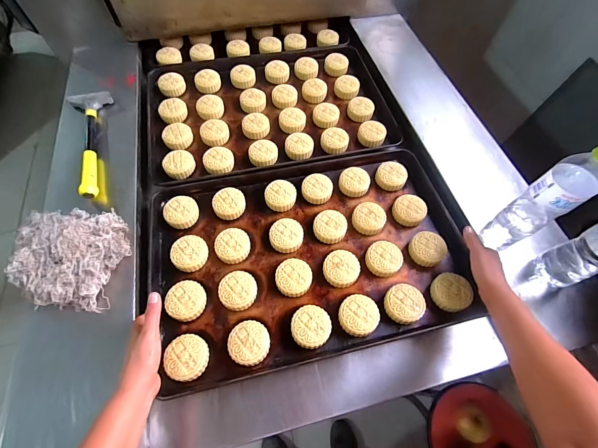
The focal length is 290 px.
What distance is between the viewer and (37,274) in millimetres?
475

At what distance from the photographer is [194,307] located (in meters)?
0.502

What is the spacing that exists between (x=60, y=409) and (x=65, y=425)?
24 mm

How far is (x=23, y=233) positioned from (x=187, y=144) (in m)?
0.354

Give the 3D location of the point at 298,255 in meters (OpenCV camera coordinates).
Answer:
(-0.001, 0.062, 0.581)

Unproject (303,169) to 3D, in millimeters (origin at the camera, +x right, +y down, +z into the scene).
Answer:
(10, -122, 656)

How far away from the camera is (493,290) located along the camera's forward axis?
46.0 centimetres

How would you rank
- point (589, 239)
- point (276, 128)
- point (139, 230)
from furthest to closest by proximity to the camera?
1. point (276, 128)
2. point (139, 230)
3. point (589, 239)

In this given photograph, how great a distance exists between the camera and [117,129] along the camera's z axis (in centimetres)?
69.4

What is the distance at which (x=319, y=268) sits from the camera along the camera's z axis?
0.568m

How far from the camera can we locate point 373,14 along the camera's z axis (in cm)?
91.1

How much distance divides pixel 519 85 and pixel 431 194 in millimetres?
906

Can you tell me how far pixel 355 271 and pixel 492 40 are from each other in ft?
4.365

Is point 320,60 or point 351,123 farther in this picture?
point 320,60

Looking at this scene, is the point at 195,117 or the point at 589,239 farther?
the point at 195,117

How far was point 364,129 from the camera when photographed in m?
0.714

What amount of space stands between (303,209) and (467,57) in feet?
4.192

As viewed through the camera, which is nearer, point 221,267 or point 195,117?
point 221,267

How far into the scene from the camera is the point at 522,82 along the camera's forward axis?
113.4 centimetres

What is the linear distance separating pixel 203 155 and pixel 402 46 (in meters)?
0.680

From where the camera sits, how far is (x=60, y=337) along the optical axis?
18.26 inches

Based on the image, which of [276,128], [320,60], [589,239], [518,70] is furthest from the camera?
[518,70]

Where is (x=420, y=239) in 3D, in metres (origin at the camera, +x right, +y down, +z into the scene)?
(0.240, 0.030, 0.574)
